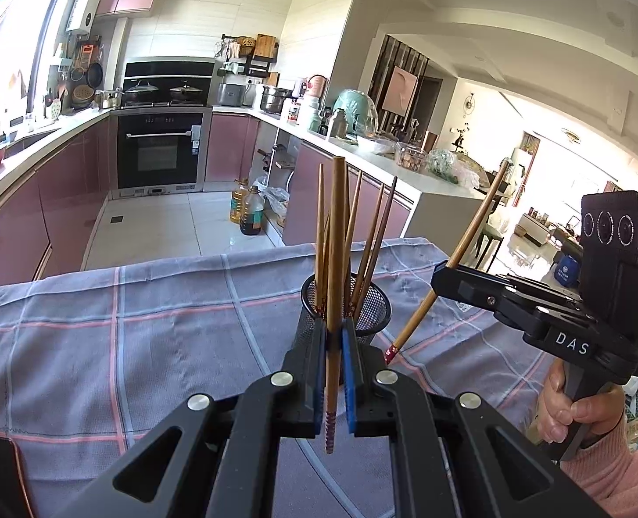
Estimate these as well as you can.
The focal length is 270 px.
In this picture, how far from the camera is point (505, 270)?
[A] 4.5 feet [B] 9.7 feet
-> B
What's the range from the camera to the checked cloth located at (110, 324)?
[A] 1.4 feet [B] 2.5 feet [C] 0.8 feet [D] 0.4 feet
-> C
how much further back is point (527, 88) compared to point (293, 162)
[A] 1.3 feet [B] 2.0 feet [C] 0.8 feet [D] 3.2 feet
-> D
